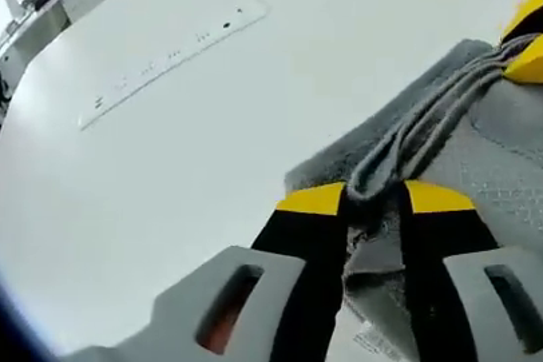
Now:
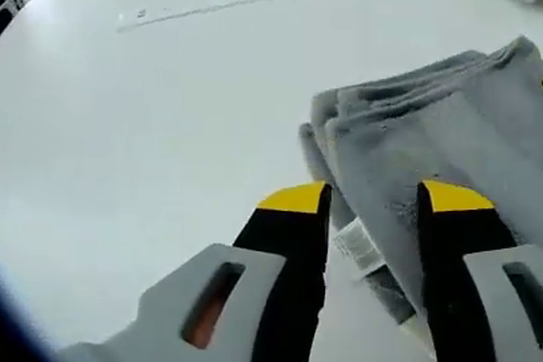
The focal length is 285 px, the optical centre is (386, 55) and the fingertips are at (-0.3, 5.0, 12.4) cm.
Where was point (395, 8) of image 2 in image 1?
[356, 7]
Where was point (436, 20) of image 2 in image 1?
[407, 7]
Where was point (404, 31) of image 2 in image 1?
[373, 34]
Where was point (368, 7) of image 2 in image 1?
[326, 16]
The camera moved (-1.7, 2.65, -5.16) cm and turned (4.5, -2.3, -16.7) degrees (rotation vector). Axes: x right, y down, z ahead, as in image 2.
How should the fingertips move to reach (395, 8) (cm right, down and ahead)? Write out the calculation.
Same point in image 1: (356, 7)
Lens distortion: small
With the camera's turn undone = (356, 7) rotated by (-4.5, 2.3, 16.7) degrees = (379, 25)
Disparity in y = 25 - 8 = 17 px
Pixels from centre = 25 - 55 = -30 px
Depth = (focal length × move down - pixels from centre × move ahead) / disparity = (285 × 2.65 - (-30) × (-5.16)) / 17 = (755.25 - 154.8) / 17 = 600.45 / 17 = 35.3 cm
Right of the camera = (x - centre x) × depth / focal length = (395 - 386) × 35.3 / 285 = 1.1 cm
Down from the camera = (y - centre y) × depth / focal length = (8 - 55) × 35.3 / 285 = -5.8 cm
Offset = (right, down, depth) - fingertips = (1.1, -5.8, 35.3) - (-0.3, 5.0, 12.4) = (1.4, -10.8, 22.9) cm
If I closed now, would that point be between the fingertips? no
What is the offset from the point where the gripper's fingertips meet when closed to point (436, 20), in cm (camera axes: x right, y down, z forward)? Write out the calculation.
Same point in image 1: (407, 7)
Lens distortion: small
With the camera's turn undone = (407, 7) rotated by (-4.5, 2.3, 16.7) degrees = (428, 39)
Disparity in y = 39 - 20 = 19 px
Pixels from centre = 39 - 55 = -16 px
Depth = (focal length × move down - pixels from centre × move ahead) / disparity = (285 × 2.65 - (-16) × (-5.16)) / 19 = (755.25 - 82.56) / 19 = 672.69 / 19 = 35.4 cm
Right of the camera ≈ 6.4 cm
Down from the camera ≈ -4.4 cm
Offset = (right, down, depth) - fingertips = (6.4, -4.4, 35.4) - (-0.3, 5.0, 12.4) = (6.7, -9.4, 23.0) cm
If I closed now, would that point be between the fingertips? no
